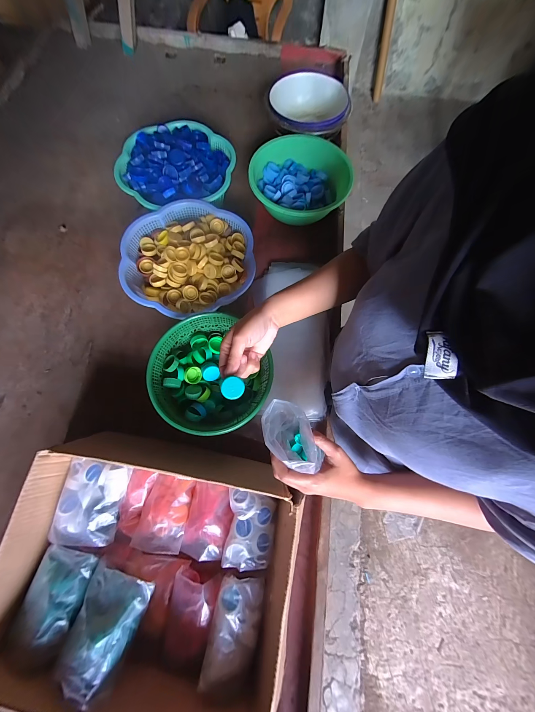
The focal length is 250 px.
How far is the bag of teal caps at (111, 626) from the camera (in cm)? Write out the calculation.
Opposite edges: (127, 574), (71, 702)
Real size ≈ 17.9 cm
Size in the image = sqrt((127 - 71)^2 + (702 - 574)^2) = 140 px
Depth = focal length * real size / size in the image = 250 * 17.9 / 140 = 32.0 cm
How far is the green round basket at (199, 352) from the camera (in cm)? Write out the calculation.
Opposite edges: (146, 374), (273, 374)
Real size ≈ 23.0 cm
Size in the image = 273 - 146 = 127 px
Depth = focal length * real size / size in the image = 250 * 23.0 / 127 = 45.3 cm
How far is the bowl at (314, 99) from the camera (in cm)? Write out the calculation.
Opposite edges: (267, 102), (350, 102)
Real size ≈ 22.9 cm
Size in the image = 350 - 267 = 83 px
Depth = focal length * real size / size in the image = 250 * 22.9 / 83 = 69.0 cm
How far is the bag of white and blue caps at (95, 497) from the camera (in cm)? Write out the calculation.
Opposite edges: (100, 461), (77, 548)
Real size ≈ 13.9 cm
Size in the image = sqrt((100 - 77)^2 + (548 - 461)^2) = 90 px
Depth = focal length * real size / size in the image = 250 * 13.9 / 90 = 38.6 cm
